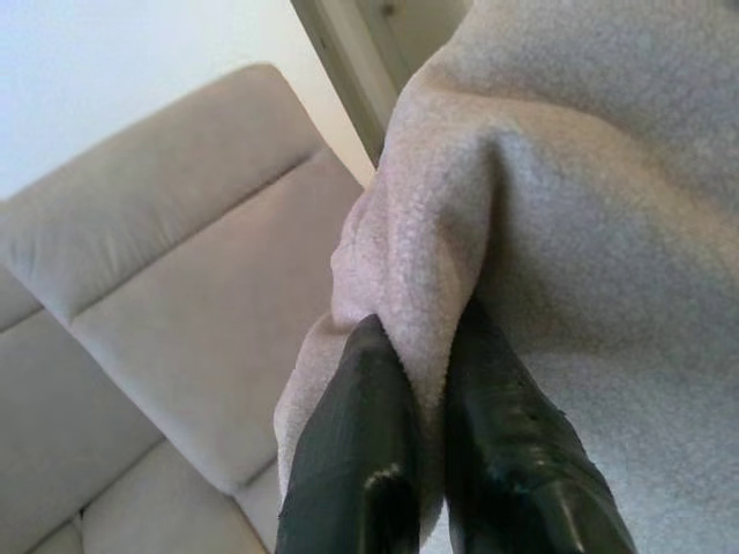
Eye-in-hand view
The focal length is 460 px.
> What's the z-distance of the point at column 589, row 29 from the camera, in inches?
3.2
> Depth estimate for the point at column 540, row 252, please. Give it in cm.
7.6
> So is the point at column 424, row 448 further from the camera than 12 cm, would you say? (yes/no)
no
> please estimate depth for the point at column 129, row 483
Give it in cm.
93.6
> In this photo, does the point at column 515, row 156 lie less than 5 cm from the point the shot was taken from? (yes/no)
no
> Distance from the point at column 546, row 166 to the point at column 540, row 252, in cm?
1.4
